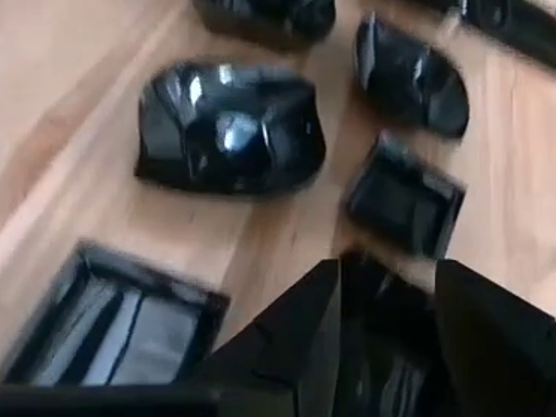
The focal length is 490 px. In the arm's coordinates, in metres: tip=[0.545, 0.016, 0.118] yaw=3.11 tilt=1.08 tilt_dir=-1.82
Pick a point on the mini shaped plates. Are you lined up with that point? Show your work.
Mini shaped plates: at (227, 127)
Going straight down, the gripper lands at: (264, 408)
Gap right in the picture: about -0.040 m
Gap up in the picture: about 0.113 m
Picture right, in the arm's axes = (cos(yaw), sin(yaw)) = (cos(3.11), sin(3.11)) = (-1.000, 0.032)
Picture up, in the arm's axes = (-sin(yaw), cos(yaw)) = (-0.032, -1.000)
Move = gap right * picture right + gap up * picture up = -0.040 * (-1.000, 0.032) + 0.113 * (-0.032, -1.000) = (0.036, -0.114) m
Target = tip + move = (0.545, 0.016) + (0.036, -0.114) = (0.581, -0.098) m
Distance to move = sqrt(0.036^2 + (-0.114)^2) = 0.120 m
Lined up (within 0.02 m)? 0.120 >= 0.02, so no
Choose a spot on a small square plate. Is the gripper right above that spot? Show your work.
Small square plate: at (404, 195)
Going straight down, the gripper lands at: (264, 408)
Gap right in the picture: about 0.061 m
Gap up in the picture: about 0.114 m
Picture right, in the arm's axes = (cos(yaw), sin(yaw)) = (cos(3.11), sin(3.11)) = (-1.000, 0.032)
Picture up, in the arm's axes = (-sin(yaw), cos(yaw)) = (-0.032, -1.000)
Move = gap right * picture right + gap up * picture up = 0.061 * (-1.000, 0.032) + 0.114 * (-0.032, -1.000) = (-0.065, -0.112) m
Target = tip + move = (0.545, 0.016) + (-0.065, -0.112) = (0.480, -0.096) m
Distance to move = sqrt((-0.065)^2 + (-0.112)^2) = 0.129 m
Lined up (within 0.02 m)? 0.129 >= 0.02, so no
